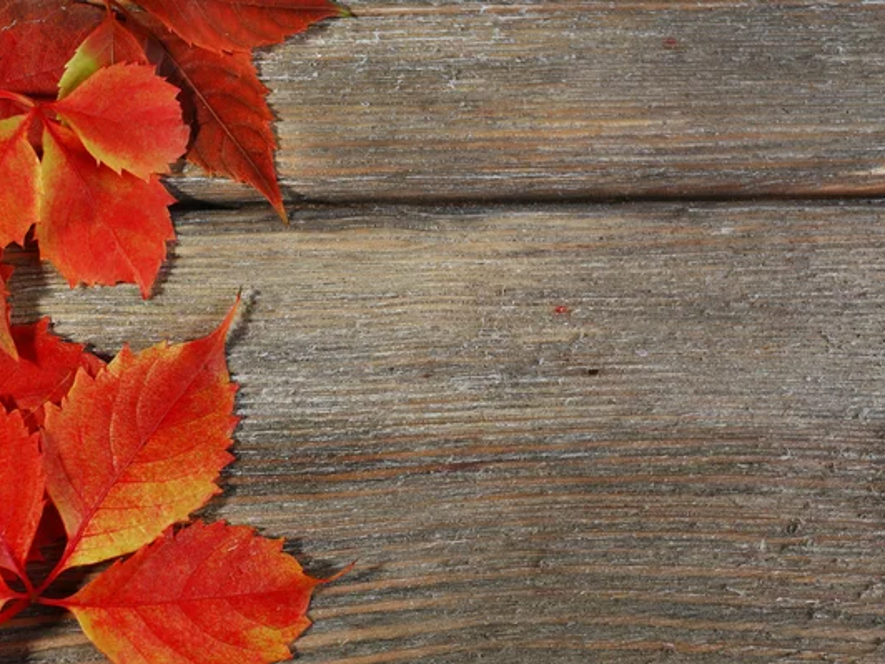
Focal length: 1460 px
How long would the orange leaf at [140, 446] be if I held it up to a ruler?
approximately 88 mm
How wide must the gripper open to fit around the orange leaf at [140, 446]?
approximately 49 mm
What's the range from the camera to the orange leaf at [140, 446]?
approximately 410 mm
